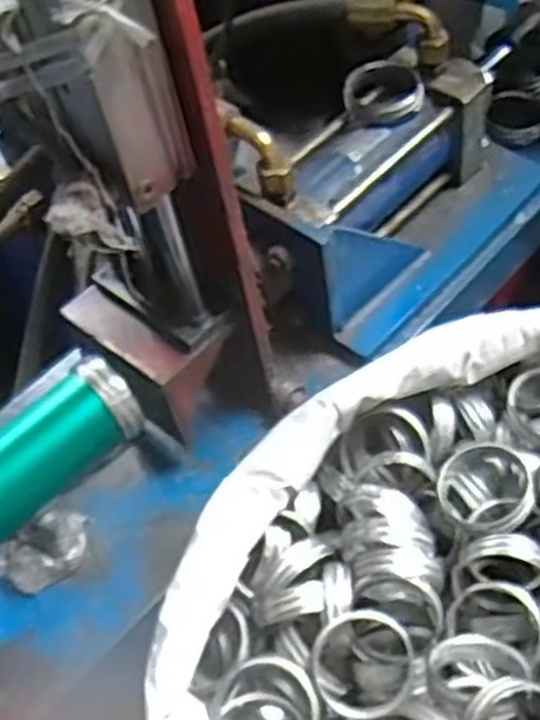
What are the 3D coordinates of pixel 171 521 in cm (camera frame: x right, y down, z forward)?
(-6.3, 10.7, 56.3)

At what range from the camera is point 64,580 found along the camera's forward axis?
546mm

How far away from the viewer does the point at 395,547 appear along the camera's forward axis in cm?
49.2

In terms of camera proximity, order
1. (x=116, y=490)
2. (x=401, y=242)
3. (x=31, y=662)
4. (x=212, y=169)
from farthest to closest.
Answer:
(x=401, y=242)
(x=116, y=490)
(x=31, y=662)
(x=212, y=169)

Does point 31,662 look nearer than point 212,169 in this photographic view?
No

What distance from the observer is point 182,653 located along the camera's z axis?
0.464 m

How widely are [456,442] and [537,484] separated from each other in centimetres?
6.6

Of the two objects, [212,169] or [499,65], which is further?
[499,65]

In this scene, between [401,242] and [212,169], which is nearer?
[212,169]

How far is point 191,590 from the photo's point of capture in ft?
1.582

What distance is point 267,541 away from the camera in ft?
1.718

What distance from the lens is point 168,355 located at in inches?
20.81

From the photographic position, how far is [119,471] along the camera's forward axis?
595 mm

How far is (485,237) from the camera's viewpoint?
26.55 inches

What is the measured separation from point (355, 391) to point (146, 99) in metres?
0.204

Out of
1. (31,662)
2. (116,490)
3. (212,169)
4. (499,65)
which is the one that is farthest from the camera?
(499,65)

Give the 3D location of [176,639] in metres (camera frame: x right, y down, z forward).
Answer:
(-0.051, 0.155, 0.467)

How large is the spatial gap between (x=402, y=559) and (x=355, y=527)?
3.4cm

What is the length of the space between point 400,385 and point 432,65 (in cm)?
27.1

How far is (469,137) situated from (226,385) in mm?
275

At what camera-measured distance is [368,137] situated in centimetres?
63.8

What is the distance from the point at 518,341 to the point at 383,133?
0.662 ft

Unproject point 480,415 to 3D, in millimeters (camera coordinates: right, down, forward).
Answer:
(137, 36, 542)
